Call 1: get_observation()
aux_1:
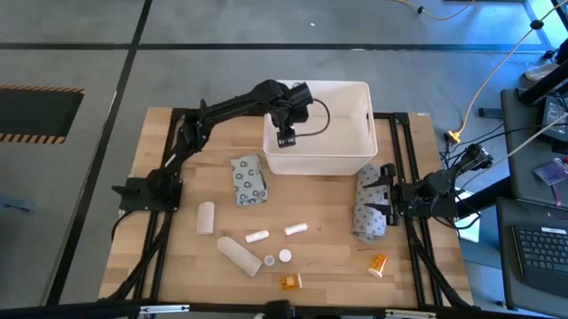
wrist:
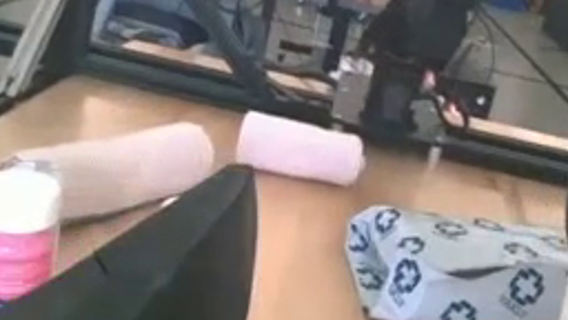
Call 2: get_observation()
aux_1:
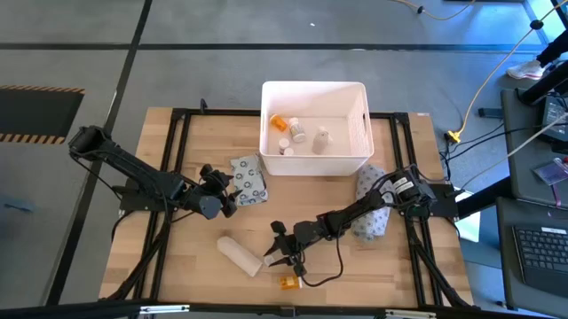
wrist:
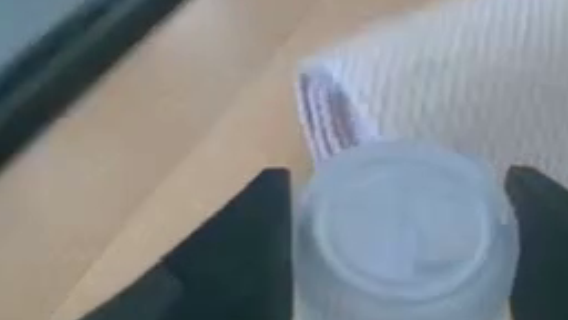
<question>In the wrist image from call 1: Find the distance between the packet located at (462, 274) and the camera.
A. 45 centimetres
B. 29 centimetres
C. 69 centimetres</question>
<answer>A. 45 centimetres</answer>
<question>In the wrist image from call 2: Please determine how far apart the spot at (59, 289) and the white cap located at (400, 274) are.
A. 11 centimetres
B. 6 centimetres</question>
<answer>A. 11 centimetres</answer>
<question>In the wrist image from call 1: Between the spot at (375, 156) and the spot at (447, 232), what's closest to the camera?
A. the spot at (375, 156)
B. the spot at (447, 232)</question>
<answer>B. the spot at (447, 232)</answer>
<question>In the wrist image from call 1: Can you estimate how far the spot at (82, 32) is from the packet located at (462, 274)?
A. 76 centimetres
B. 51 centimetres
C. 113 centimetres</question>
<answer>B. 51 centimetres</answer>
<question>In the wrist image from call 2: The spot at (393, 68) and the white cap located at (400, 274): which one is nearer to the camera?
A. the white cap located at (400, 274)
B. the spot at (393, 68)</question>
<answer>A. the white cap located at (400, 274)</answer>
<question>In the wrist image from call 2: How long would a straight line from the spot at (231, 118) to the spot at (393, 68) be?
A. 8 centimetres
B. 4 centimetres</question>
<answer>A. 8 centimetres</answer>
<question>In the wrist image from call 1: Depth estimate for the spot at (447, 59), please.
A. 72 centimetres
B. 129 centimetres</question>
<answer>A. 72 centimetres</answer>
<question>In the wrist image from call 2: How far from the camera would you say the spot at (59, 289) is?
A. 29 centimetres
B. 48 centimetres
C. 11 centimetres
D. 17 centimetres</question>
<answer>D. 17 centimetres</answer>
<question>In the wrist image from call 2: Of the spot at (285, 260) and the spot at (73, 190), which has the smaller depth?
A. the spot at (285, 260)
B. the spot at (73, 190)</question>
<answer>A. the spot at (285, 260)</answer>
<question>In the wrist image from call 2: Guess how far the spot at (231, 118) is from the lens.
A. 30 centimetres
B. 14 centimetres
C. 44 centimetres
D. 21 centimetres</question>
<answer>D. 21 centimetres</answer>
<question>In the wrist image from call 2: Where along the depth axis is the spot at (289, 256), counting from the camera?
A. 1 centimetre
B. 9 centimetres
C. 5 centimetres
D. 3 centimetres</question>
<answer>B. 9 centimetres</answer>
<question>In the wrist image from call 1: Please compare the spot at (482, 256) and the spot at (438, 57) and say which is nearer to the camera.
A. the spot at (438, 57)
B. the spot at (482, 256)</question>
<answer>B. the spot at (482, 256)</answer>
